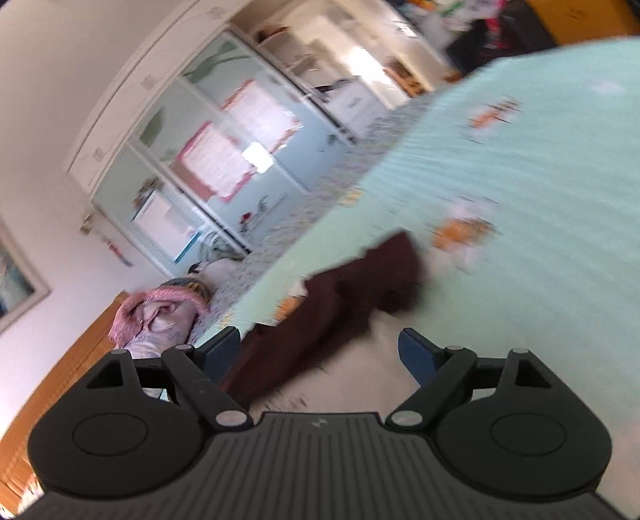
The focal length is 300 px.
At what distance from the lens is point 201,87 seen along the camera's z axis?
6.781ft

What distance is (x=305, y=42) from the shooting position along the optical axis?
246.6 centimetres

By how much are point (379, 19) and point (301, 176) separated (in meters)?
1.743

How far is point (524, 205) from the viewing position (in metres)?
0.261

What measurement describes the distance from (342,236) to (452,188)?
295mm

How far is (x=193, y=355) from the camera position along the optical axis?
9.3 centimetres

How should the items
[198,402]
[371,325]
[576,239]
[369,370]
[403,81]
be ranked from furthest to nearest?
[403,81]
[371,325]
[369,370]
[576,239]
[198,402]

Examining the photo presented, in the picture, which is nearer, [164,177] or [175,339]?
[175,339]

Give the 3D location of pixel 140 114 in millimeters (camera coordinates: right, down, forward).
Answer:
(-1597, -1296, 2048)

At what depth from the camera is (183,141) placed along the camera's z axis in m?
2.208

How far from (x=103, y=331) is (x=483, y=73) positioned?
2202 millimetres

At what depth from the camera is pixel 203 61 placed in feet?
6.512

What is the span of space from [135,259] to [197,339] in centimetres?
161.3

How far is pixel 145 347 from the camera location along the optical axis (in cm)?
109.9

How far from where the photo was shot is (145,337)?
114.3 cm

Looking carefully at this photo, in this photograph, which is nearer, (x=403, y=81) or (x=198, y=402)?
(x=198, y=402)

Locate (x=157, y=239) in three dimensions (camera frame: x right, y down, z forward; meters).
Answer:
(-1.519, -0.199, 2.482)

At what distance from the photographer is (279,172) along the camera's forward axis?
2.389m

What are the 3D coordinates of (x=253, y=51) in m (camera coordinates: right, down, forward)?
(-0.573, -1.756, 2.013)

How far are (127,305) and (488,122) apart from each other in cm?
149.5

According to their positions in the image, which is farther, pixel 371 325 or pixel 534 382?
pixel 371 325

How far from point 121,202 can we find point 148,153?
1.803 ft

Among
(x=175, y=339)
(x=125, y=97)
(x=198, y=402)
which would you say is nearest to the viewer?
(x=198, y=402)
